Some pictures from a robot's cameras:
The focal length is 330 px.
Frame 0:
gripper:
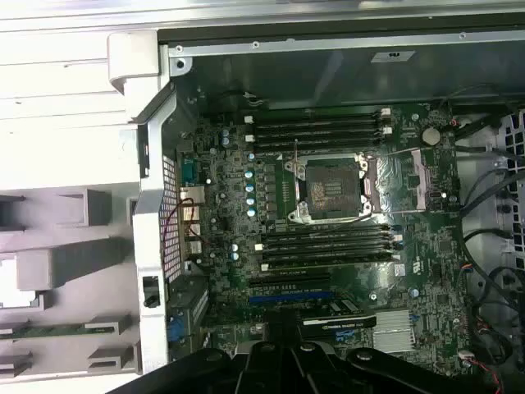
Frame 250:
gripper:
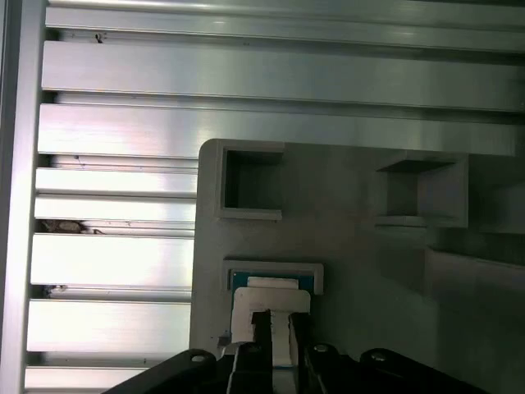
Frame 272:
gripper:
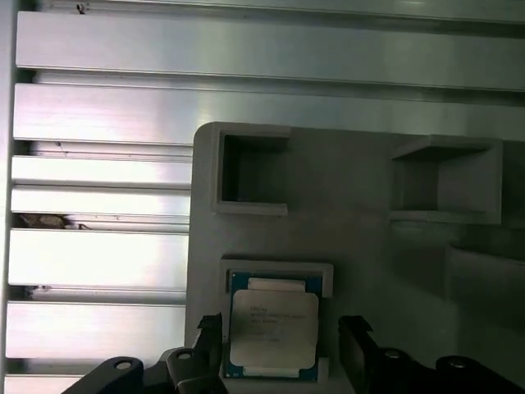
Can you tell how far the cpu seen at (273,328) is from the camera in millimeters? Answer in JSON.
{"answer_mm": 160}

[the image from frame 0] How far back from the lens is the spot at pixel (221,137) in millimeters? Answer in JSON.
{"answer_mm": 358}

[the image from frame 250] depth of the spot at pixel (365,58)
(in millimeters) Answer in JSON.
{"answer_mm": 207}

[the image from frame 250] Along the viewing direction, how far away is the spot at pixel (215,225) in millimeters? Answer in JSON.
{"answer_mm": 193}

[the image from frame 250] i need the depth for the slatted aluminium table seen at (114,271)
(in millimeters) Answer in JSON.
{"answer_mm": 197}

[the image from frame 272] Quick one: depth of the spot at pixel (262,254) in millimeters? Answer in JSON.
{"answer_mm": 174}

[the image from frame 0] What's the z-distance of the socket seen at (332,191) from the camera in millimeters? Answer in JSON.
{"answer_mm": 357}

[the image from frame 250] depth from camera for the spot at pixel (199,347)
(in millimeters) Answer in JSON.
{"answer_mm": 188}

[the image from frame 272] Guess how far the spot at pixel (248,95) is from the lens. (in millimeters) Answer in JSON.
{"answer_mm": 180}

